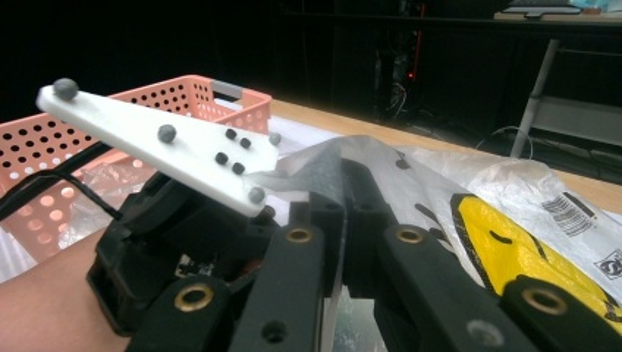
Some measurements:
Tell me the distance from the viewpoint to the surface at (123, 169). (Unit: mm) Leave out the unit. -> 293
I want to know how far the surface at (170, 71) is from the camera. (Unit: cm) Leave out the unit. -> 122.4
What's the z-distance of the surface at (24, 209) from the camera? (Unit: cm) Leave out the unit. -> 24.9
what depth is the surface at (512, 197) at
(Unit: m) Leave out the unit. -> 0.290
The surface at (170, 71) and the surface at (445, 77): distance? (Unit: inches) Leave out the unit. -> 52.5
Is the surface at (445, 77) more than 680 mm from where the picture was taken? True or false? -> true
